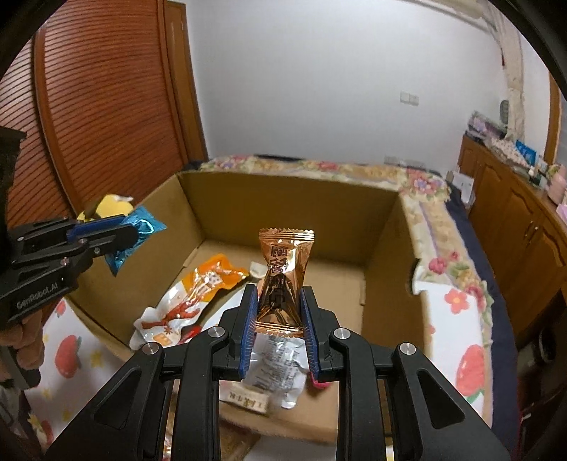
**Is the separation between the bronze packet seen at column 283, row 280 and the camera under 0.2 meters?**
Yes

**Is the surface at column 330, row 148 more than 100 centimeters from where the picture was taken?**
Yes

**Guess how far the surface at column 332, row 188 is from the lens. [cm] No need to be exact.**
About 24 centimeters

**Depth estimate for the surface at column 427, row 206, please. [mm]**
About 850 millimeters

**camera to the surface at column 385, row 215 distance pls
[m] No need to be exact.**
About 0.24 meters

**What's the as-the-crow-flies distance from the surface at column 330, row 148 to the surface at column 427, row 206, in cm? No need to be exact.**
About 123 centimeters

